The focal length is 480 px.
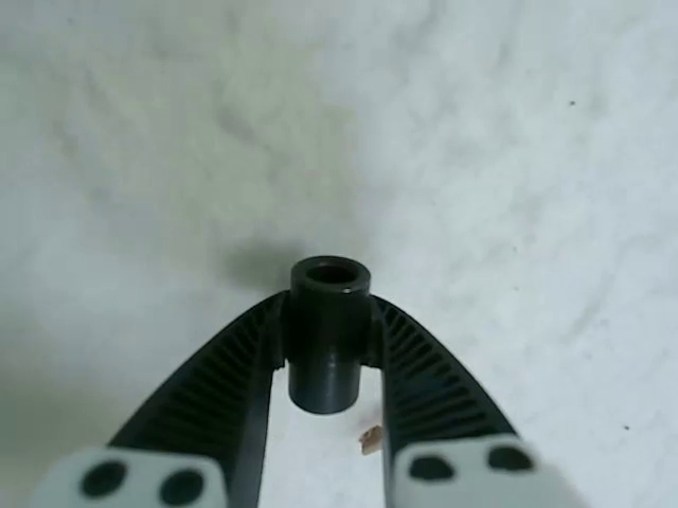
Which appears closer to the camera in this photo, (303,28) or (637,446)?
(303,28)

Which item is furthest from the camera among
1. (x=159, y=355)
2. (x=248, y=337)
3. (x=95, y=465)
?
(x=159, y=355)

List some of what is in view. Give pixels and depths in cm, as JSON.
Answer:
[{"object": "black cylindrical sleeve", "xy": [328, 344], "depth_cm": 11.8}]

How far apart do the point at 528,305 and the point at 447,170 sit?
0.050m

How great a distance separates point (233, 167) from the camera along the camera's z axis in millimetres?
129

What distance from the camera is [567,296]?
0.489 ft

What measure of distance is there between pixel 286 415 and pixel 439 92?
0.106 m

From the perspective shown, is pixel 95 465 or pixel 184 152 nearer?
pixel 95 465

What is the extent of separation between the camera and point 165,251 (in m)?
0.133

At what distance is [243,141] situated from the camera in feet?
0.417

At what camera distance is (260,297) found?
139mm

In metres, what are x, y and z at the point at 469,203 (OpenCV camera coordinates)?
(0.035, -0.015, 0.138)

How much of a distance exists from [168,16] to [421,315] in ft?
0.347

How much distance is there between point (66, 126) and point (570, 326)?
156 millimetres

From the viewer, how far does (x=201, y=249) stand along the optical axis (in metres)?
0.134

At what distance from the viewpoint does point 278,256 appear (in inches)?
5.36

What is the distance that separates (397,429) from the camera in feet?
0.276

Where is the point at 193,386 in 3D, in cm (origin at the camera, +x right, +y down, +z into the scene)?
(-3.0, 2.6, 9.3)
